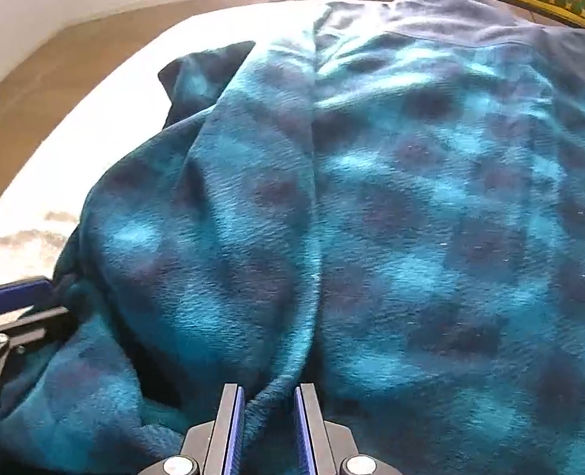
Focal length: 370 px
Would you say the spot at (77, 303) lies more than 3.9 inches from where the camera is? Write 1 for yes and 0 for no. 1
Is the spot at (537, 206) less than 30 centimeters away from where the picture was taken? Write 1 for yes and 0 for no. 1
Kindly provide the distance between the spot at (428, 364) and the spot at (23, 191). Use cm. 41.3 centimeters.
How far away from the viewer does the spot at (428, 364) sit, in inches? 5.0 inches.
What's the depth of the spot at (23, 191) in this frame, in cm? 32.9 centimeters.
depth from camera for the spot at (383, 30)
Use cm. 29.5 centimeters.
